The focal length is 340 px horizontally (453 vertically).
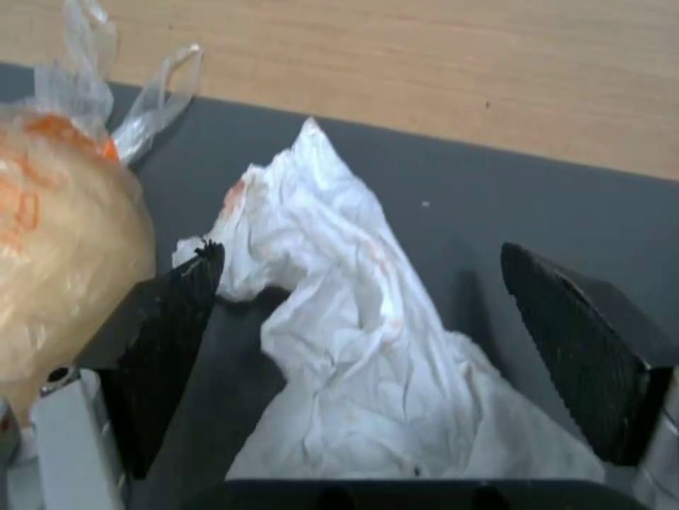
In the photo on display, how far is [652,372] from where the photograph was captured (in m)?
0.069

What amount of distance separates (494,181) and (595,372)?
8.5cm

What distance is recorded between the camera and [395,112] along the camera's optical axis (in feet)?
0.568

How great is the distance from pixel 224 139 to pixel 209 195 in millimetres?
26

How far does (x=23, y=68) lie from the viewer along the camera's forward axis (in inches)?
6.52

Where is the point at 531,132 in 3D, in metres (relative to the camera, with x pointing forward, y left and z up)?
(0.175, -0.097, 0.047)

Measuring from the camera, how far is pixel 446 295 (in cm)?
12.5

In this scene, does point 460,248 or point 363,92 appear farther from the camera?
point 363,92

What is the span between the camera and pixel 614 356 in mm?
76

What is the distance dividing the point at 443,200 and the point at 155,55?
0.160m

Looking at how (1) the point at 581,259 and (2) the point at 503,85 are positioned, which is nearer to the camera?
(1) the point at 581,259

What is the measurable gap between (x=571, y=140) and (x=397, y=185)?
10.0cm

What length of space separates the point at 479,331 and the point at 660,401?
0.053 m

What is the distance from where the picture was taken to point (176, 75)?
0.175 meters

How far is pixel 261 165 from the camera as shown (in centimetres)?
14.6

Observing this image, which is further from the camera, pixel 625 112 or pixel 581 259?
pixel 625 112

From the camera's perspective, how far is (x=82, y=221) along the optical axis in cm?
9.4

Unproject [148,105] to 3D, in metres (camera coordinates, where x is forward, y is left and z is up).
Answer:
(0.161, 0.091, 0.053)

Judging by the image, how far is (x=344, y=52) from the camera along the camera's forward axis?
198mm

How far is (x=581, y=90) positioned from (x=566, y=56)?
29 millimetres

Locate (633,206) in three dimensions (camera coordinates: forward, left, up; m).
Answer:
(0.150, -0.128, 0.016)
